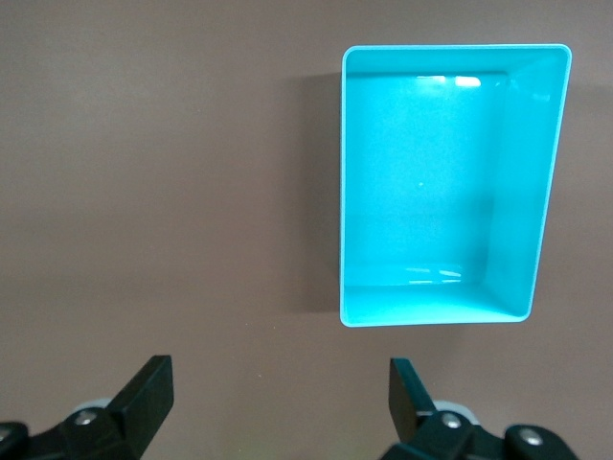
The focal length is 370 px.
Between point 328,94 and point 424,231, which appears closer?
point 328,94

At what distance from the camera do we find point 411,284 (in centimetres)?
55.5

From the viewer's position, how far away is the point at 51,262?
53.1 cm

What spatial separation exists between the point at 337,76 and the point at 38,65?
1.237 feet

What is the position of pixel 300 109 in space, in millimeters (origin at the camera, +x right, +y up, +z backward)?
(-11, 159, -485)

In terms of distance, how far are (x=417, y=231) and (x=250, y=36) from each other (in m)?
0.342

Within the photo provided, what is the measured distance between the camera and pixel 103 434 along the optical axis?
9.9cm

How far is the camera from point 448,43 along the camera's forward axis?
0.467 metres

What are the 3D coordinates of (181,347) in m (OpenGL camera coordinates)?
(-0.198, -0.180, -0.575)

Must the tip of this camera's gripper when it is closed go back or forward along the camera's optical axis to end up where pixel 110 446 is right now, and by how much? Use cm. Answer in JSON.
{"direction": "back", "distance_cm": 7.1}

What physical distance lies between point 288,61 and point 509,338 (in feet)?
1.736

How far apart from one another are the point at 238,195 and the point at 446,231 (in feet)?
0.991

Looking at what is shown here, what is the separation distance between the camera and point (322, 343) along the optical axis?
0.579 metres

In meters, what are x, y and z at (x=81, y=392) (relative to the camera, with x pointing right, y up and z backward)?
(-0.367, -0.260, -0.593)

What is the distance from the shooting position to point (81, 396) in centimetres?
59.4

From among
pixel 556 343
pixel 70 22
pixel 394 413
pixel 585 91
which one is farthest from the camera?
pixel 556 343

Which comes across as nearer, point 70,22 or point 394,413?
point 394,413

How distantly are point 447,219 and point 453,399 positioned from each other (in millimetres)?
309

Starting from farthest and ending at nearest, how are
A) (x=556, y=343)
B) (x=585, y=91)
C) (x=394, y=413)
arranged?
(x=556, y=343) → (x=585, y=91) → (x=394, y=413)

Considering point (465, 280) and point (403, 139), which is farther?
point (465, 280)

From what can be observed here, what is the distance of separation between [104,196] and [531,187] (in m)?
0.555

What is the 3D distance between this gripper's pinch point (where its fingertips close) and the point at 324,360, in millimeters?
450

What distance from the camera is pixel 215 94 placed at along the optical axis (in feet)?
1.565

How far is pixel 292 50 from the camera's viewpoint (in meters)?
0.465

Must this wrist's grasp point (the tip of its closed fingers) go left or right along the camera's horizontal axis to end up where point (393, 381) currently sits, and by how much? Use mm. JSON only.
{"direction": "right", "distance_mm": 43}

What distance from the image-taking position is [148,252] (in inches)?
20.91

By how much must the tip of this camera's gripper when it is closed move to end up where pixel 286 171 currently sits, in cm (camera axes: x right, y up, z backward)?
(-1.9, 14.2, -34.2)
